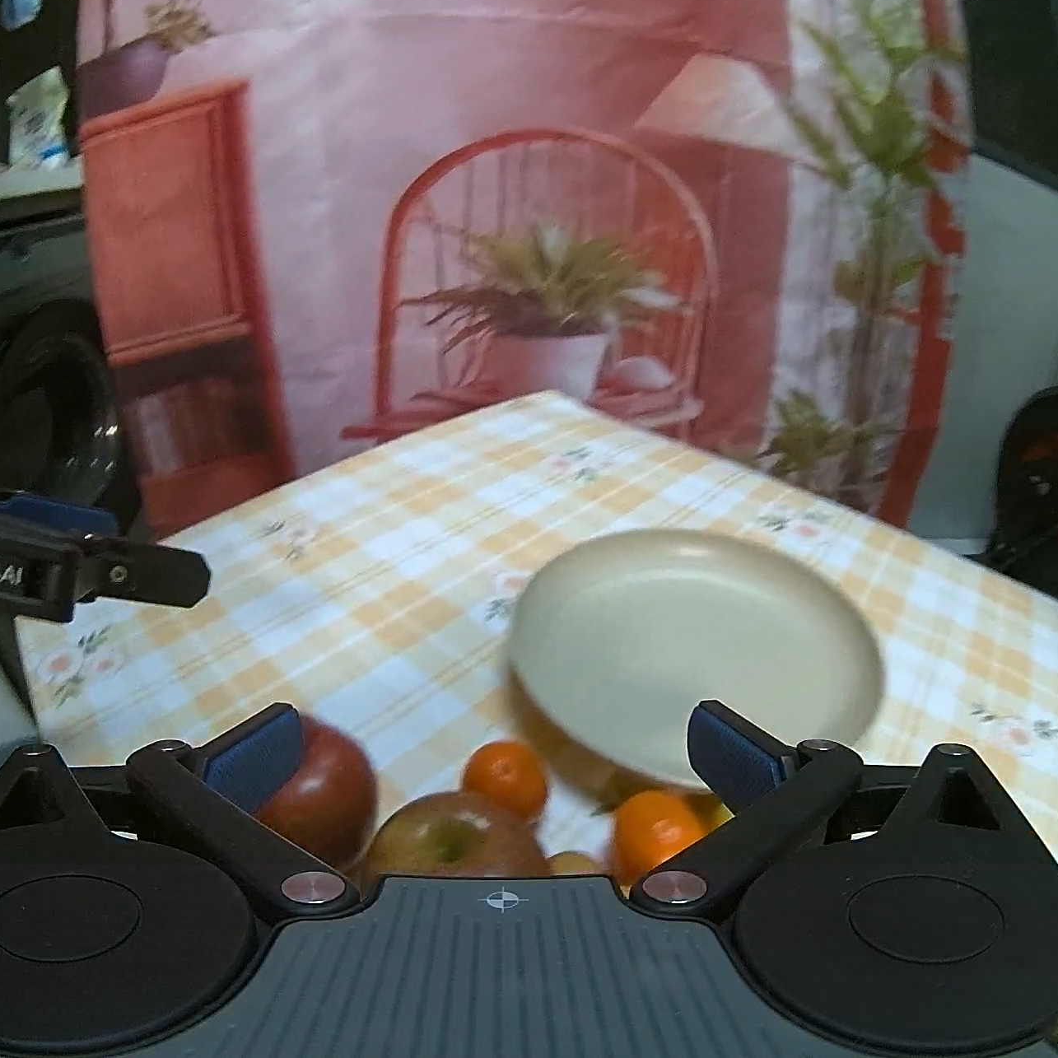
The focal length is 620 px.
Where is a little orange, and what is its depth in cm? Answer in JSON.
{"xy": [507, 773], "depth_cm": 22.3}
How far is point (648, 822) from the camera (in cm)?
20.1
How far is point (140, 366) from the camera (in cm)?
60.0
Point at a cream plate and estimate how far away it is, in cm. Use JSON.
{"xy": [640, 625], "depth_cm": 32.9}
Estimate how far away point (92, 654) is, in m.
0.32
